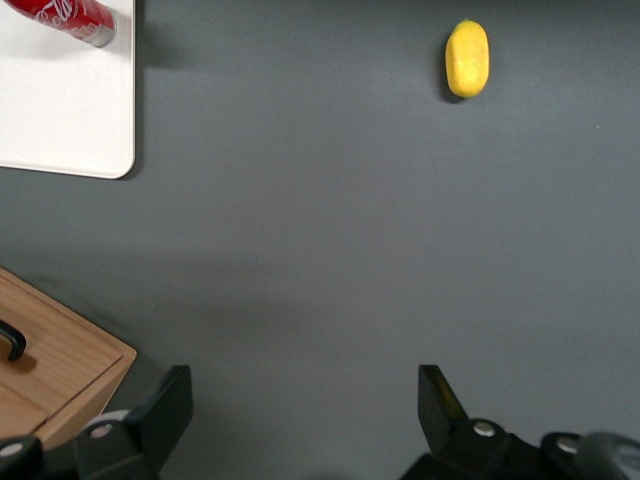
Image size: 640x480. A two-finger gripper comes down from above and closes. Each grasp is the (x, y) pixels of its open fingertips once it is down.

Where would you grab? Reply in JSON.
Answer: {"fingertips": [[429, 62], [496, 69]]}

